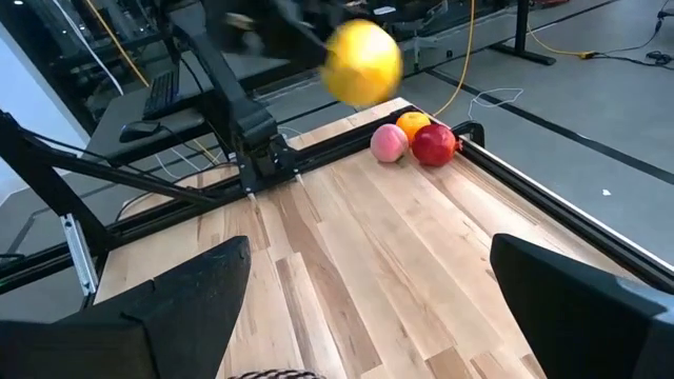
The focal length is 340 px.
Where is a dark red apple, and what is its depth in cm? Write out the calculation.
Location: (436, 145)
Edge pixels: (419, 161), (450, 129)
Size in the image = √((450 − 419)² + (161 − 129)²) = 45 px
Physical size ≈ 8.2 cm
Distance from the camera = focal length × physical size ÷ size in the image = 340 × 8.2 ÷ 45 = 62.0 cm
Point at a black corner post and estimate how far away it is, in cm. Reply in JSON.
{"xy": [518, 52], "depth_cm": 310.7}
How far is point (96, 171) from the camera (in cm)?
61.0
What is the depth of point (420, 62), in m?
3.470
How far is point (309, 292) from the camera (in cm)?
50.2
